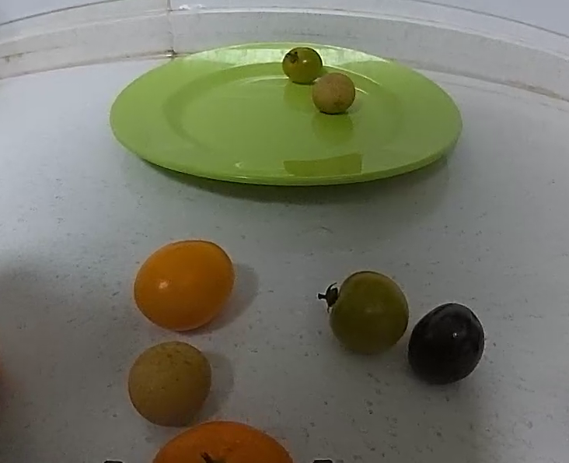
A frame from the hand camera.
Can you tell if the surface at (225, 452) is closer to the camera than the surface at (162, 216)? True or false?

True.

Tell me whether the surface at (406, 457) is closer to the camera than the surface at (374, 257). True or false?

True.

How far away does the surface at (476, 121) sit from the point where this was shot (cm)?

33.0 cm from the camera.

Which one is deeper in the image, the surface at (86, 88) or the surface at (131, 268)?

The surface at (86, 88) is deeper.

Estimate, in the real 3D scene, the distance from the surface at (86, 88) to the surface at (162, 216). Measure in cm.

That's roughly 22.3 cm.

